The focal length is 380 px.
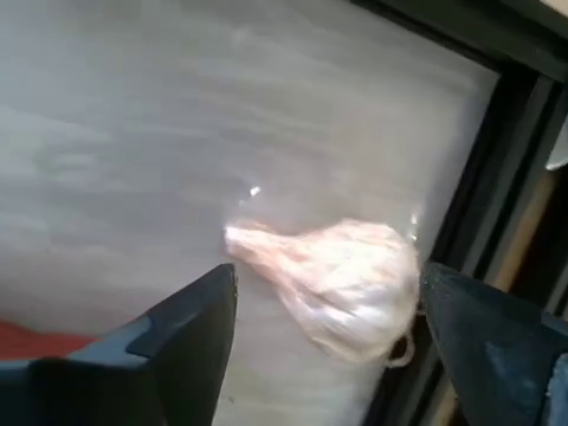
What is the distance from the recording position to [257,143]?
0.133 metres

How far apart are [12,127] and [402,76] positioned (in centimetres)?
12.8

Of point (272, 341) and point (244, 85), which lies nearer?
point (244, 85)

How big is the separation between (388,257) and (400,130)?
4.8cm

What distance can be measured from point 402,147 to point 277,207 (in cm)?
5.4

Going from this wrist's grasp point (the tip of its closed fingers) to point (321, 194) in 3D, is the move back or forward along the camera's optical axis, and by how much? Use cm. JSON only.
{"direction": "forward", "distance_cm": 3.5}

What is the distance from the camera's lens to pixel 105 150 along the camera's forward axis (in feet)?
0.400

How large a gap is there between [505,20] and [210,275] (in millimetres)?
128

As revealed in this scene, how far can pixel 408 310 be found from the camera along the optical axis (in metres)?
0.141

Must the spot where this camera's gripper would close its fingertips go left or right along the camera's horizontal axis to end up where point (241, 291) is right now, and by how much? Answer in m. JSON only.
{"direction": "left", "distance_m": 0.031}

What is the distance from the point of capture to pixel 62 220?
0.124 meters

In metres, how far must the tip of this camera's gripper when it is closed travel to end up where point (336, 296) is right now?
0.026

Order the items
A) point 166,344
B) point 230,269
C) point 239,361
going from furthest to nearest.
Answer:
point 239,361 → point 230,269 → point 166,344

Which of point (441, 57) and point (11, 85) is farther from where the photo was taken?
point (441, 57)

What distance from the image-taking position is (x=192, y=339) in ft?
0.233

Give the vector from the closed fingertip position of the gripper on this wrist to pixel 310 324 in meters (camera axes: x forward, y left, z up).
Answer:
(0.026, 0.006, -0.021)

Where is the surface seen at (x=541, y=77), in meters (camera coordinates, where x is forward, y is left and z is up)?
(0.135, -0.094, 0.049)

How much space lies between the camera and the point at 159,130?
0.124 m

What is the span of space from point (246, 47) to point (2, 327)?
12.0cm

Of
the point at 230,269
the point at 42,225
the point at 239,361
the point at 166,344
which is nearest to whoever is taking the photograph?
the point at 166,344

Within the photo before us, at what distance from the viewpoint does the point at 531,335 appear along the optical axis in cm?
6.3

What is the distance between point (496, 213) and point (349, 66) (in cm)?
8.2

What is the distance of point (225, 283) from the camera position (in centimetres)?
9.1

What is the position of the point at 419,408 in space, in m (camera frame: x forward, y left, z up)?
(0.170, -0.061, -0.089)

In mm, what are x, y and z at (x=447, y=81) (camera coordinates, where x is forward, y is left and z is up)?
(143, -62, 50)

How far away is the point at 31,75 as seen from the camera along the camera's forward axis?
0.112 meters

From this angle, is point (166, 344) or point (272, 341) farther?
point (272, 341)
